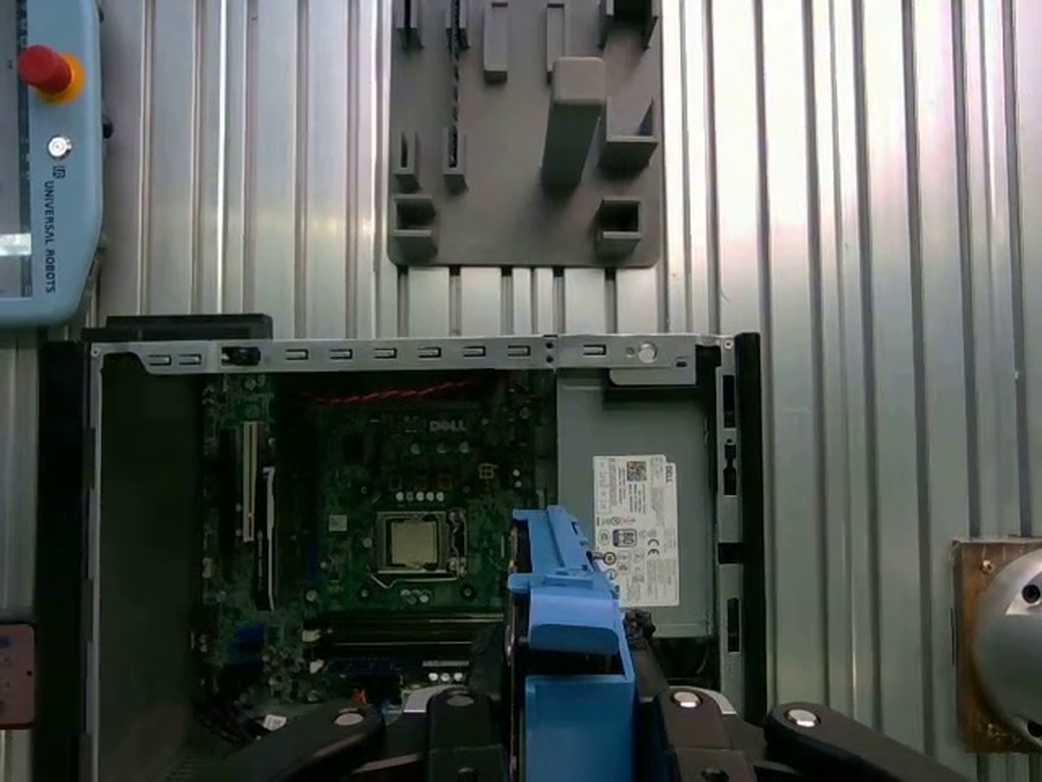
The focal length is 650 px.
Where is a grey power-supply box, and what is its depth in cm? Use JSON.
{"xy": [637, 417], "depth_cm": 33.4}
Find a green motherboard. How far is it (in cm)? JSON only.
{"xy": [352, 473], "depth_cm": 47.1}
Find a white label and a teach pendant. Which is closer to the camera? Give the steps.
White label: at (640, 528), depth ≈ 33.2 cm
Teach pendant: at (44, 196), depth ≈ 45.0 cm
Depths: 33.2 < 45.0
Closer: white label
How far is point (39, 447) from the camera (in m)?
0.316
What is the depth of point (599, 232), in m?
0.484
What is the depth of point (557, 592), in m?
0.135
